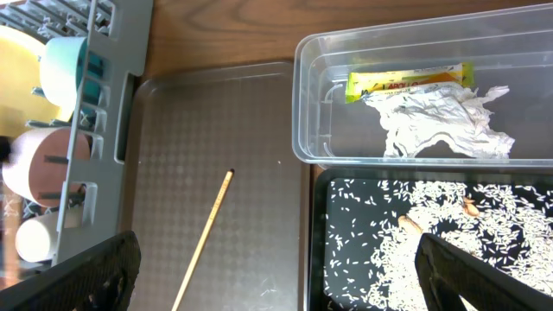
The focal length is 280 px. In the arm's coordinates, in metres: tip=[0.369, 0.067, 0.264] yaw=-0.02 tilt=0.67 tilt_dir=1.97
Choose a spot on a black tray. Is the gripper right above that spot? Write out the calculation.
Black tray: at (540, 180)
Where the gripper would land: (342, 218)
Gap right in the picture ≈ 0.202 m
Gap up in the picture ≈ 0.041 m
Picture right, in the arm's axes = (cos(yaw), sin(yaw)) = (cos(-0.02), sin(-0.02)) = (1.000, -0.020)
Picture up, in the arm's axes = (-sin(yaw), cos(yaw)) = (0.020, 1.000)
Move = gap right * picture right + gap up * picture up = 0.202 * (1.000, -0.020) + 0.041 * (0.020, 1.000) = (0.203, 0.037) m
Target = tip + move = (0.369, 0.067) + (0.203, 0.037) = (0.572, 0.104) m
Distance to move = sqrt(0.203^2 + 0.037^2) = 0.206 m
Lined up (within 0.02 m)? 0.206 >= 0.02, so no
